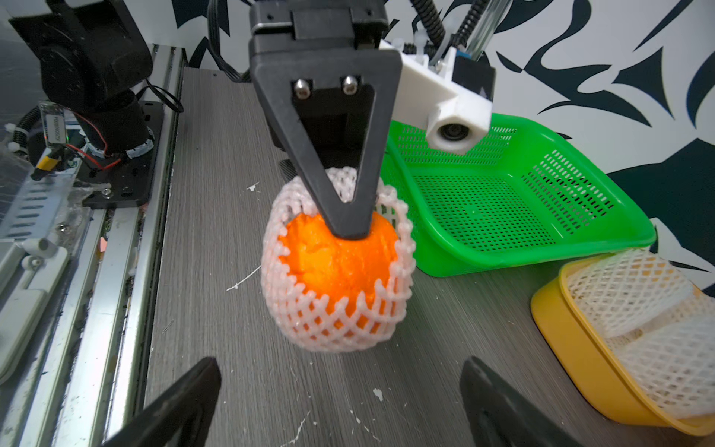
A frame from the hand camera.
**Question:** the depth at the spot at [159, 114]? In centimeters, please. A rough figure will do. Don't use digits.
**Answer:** thirty-eight centimetres

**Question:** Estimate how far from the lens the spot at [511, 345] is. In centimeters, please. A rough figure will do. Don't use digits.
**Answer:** thirty centimetres

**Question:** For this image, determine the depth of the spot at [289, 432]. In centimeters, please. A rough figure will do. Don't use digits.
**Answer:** twenty-one centimetres

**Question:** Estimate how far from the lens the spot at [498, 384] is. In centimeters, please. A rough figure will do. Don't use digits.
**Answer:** eight centimetres

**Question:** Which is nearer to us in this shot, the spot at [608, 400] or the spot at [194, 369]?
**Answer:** the spot at [194, 369]

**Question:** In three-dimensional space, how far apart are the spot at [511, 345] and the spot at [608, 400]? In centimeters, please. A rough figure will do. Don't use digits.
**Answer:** nine centimetres

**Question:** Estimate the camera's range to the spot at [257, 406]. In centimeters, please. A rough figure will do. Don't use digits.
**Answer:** twenty-one centimetres

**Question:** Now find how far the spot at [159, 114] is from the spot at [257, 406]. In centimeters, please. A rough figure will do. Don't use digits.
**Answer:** forty-one centimetres

